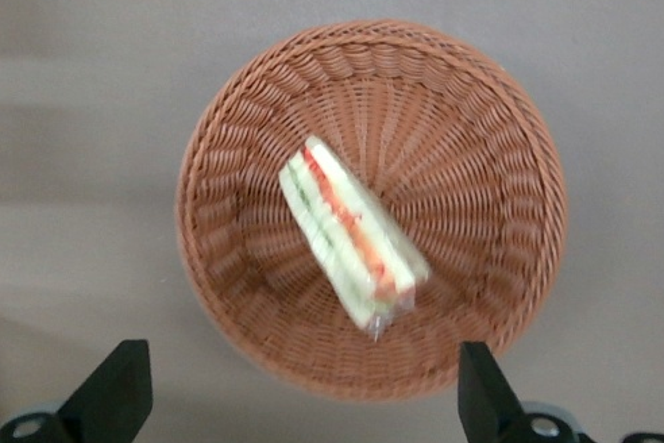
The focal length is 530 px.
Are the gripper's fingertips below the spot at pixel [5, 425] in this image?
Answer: no
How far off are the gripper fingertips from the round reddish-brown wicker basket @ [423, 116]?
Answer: 28.8 cm
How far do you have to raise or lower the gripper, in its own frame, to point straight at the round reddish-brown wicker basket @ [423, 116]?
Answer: 6.0 cm up
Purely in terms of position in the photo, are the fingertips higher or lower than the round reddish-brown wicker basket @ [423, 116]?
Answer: lower
